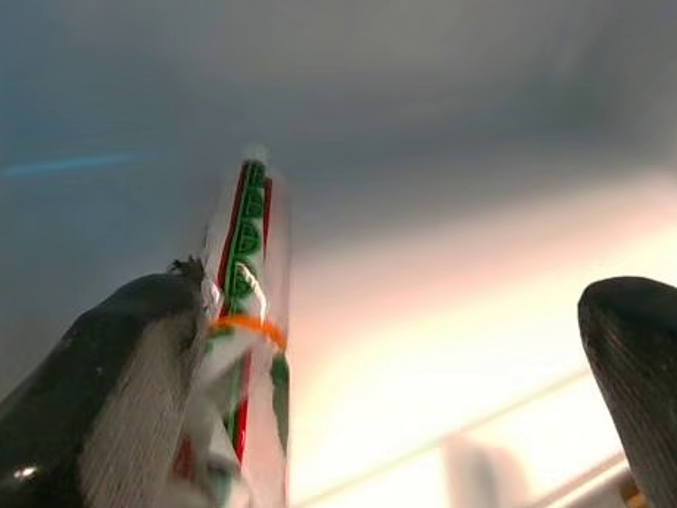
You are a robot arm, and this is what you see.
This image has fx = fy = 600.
Operator: Say whether the point at [599, 41] sits closer to the lens than the point at [270, 249] does. Answer yes or no.
Robot: No
Operator: Estimate the camera's range to the point at [423, 448].
Robot: 0.180 m
Operator: Compute the depth of the point at [411, 448] in camera coordinates.
Robot: 0.180 m
